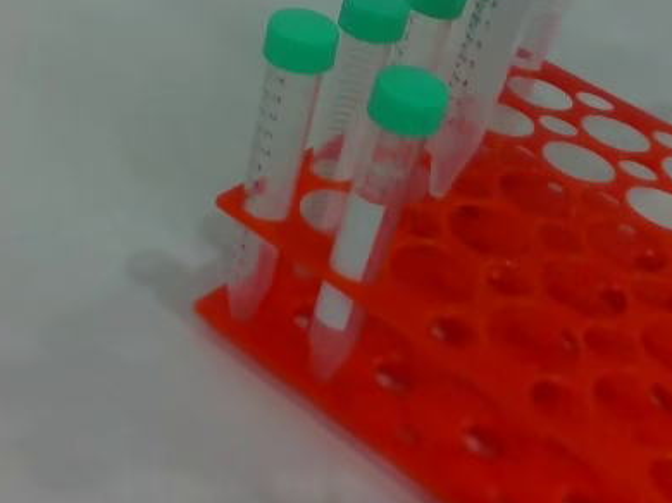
Depth of the point at (278, 154) from the viewer?
A. 107 cm
B. 47 cm
C. 31 cm
D. 71 cm
C
i need the depth for the point at (331, 379)
A. 17 cm
B. 34 cm
C. 48 cm
D. 24 cm
B
Depth check: which is nearer the camera, the point at (478, 440) or the point at (379, 192)?
A. the point at (478, 440)
B. the point at (379, 192)
B
